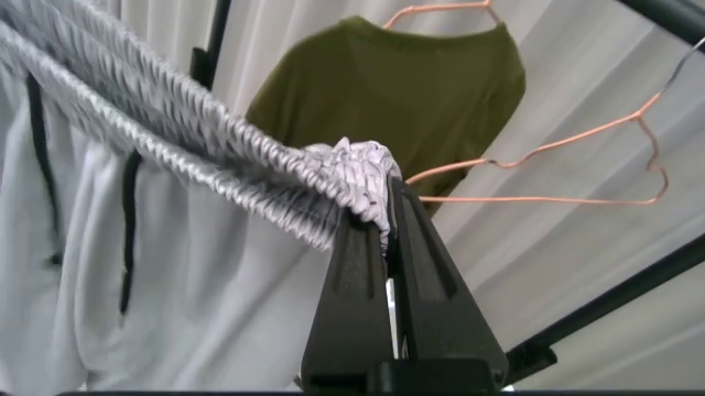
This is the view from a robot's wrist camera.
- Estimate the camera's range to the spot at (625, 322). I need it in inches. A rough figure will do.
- 40 in
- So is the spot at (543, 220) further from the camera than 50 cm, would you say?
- Yes
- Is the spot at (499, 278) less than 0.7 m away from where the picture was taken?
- No
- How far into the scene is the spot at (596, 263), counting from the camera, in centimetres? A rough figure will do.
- 101 cm
